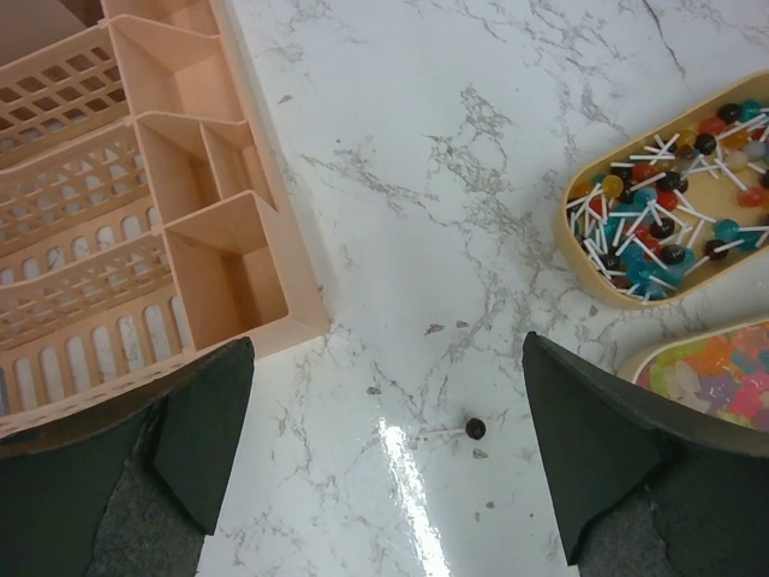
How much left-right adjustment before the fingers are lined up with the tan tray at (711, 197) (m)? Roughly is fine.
0.23 metres to the right to line up with the tan tray at (711, 197).
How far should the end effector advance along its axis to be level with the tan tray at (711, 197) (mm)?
It's 176 millimetres.
